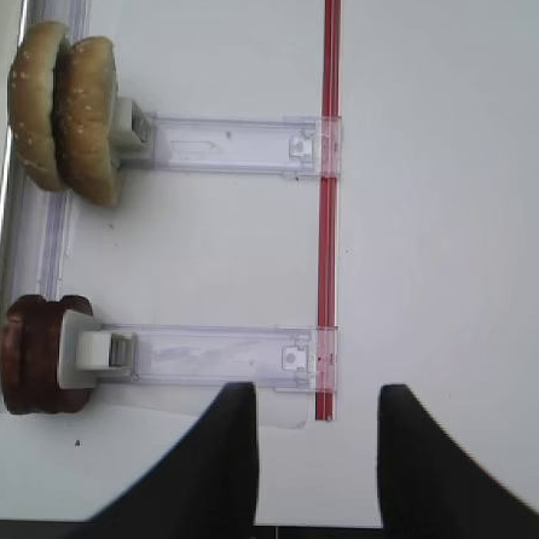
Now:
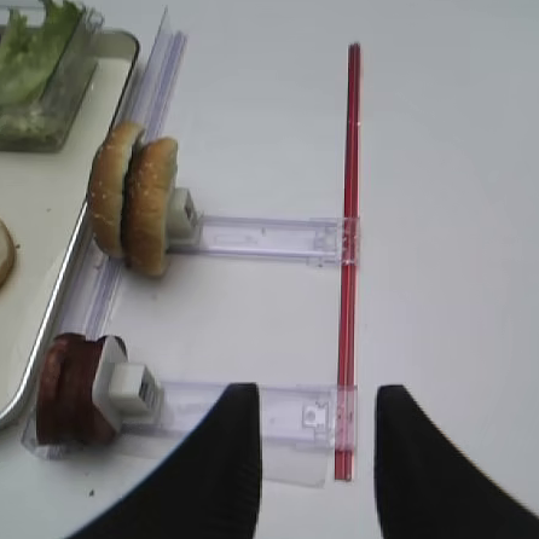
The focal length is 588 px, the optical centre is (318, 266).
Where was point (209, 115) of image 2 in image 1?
out of view
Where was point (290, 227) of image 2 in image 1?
[260, 130]
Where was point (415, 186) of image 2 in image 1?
[406, 69]
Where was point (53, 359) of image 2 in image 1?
[10, 341]
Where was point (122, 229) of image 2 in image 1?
[60, 169]
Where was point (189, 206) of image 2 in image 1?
[136, 115]
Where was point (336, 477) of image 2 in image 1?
[317, 418]
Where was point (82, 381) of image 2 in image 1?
[46, 361]
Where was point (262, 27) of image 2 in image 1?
out of view
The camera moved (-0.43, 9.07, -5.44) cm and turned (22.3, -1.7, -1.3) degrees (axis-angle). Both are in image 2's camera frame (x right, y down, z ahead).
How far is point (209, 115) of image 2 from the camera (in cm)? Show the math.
Same point in image 1: out of view, so can't triangulate
Depth ≈ 49.9 cm
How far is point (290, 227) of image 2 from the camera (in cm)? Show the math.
Same point in image 1: (260, 130)
Lens distortion: small
Without the rotation = (260, 130) rotated by (-22.3, 1.7, 1.3) degrees = (279, 361)
Shift in y = 361 - 227 = 134 px
Pixels from centre = 361 - 266 = 95 px
Depth = (focal length · move down - pixels from centre · move ahead) / shift = (588 · 9.07 - 95 · (-5.44)) / 134 = (5333.16 - (-516.8)) / 134 = 5849.96 / 134 = 43.7 cm
